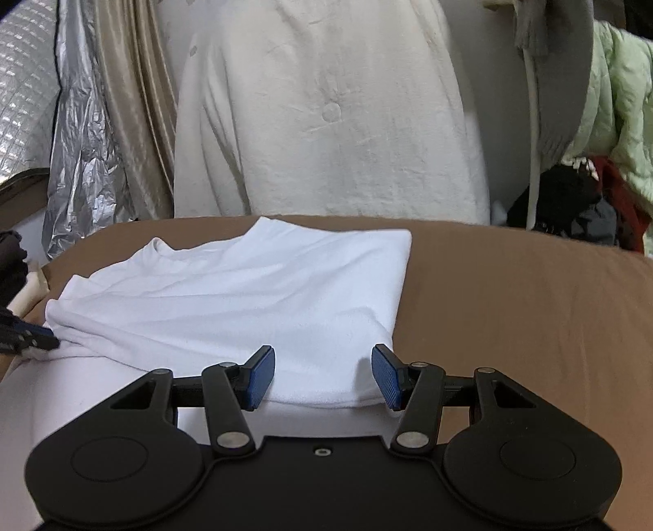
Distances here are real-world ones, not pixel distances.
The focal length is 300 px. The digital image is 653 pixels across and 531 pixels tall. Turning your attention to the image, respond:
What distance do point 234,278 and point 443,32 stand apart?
58.1 cm

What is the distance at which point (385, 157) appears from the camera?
0.498 meters

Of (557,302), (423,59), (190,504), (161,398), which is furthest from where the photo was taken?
(423,59)

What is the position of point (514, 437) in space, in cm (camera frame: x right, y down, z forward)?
(4.2, 3.4, 5.0)

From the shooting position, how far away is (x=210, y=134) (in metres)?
0.653

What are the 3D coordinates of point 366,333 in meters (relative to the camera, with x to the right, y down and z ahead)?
(0.030, 0.034, 0.195)

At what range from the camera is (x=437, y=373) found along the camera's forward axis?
0.089 metres

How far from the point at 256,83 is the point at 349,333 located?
1.826 ft

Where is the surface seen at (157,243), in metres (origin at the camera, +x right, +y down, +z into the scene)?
(-0.236, -0.055, 0.399)

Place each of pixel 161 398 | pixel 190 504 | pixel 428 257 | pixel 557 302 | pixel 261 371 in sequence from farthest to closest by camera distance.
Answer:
pixel 428 257
pixel 557 302
pixel 261 371
pixel 161 398
pixel 190 504

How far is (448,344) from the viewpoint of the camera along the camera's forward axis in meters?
0.190

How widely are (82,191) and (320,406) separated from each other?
111.6 centimetres

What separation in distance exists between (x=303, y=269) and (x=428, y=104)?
38.5cm

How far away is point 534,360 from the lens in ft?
0.523

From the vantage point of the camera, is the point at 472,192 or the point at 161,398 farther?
the point at 472,192

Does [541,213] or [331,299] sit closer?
[331,299]

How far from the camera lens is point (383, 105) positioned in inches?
18.29

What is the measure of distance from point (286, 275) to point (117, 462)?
0.781 feet

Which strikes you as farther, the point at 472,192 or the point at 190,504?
the point at 472,192

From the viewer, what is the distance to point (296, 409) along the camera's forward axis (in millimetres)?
166

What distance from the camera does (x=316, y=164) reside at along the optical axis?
0.553m

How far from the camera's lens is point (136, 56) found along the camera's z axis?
0.789 m

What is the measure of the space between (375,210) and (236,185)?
34.5cm
